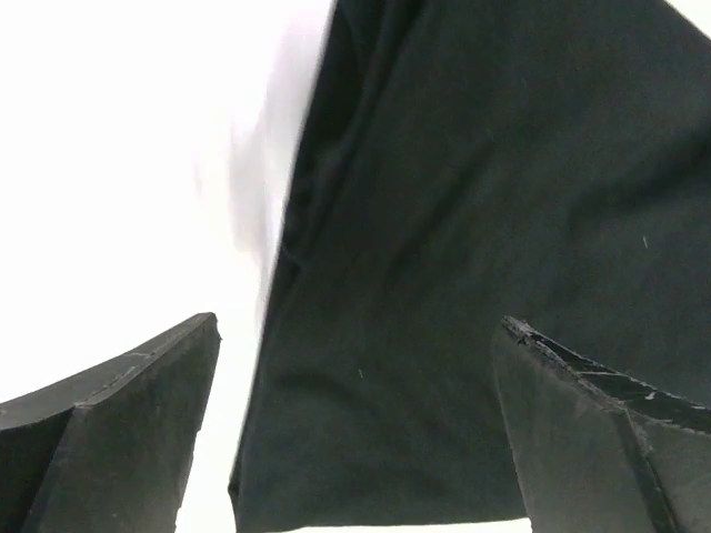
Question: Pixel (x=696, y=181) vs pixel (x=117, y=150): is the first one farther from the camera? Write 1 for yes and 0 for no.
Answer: 1

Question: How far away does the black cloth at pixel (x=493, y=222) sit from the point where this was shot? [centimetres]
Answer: 21 centimeters

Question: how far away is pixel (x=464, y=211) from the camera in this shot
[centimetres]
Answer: 20 centimeters

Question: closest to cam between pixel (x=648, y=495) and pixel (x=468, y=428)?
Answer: pixel (x=648, y=495)

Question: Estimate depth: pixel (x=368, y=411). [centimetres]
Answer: 22 centimeters

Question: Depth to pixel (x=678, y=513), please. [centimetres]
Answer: 6 centimeters

